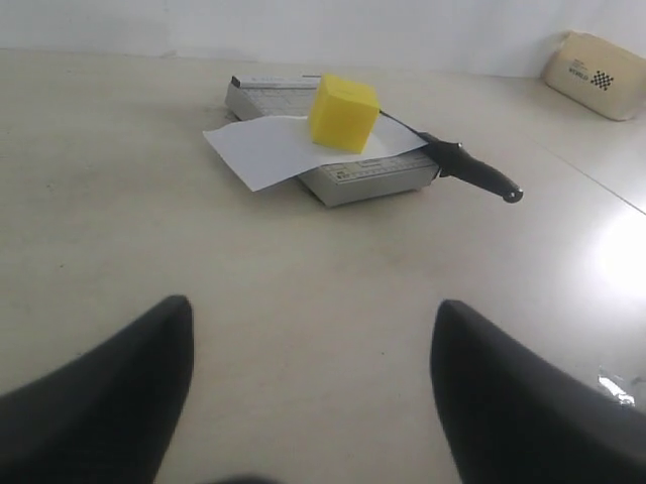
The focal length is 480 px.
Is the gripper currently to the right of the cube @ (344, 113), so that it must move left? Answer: no
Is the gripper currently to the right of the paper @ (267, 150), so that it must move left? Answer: yes
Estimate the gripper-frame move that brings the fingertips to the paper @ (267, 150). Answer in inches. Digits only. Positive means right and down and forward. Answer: (-1.8, 1.6, 16.2)
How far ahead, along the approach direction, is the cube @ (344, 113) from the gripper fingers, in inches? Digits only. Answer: 17.1
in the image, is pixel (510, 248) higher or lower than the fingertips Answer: higher
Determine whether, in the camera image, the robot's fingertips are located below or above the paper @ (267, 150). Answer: below
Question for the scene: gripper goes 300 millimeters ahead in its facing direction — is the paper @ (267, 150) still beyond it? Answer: yes
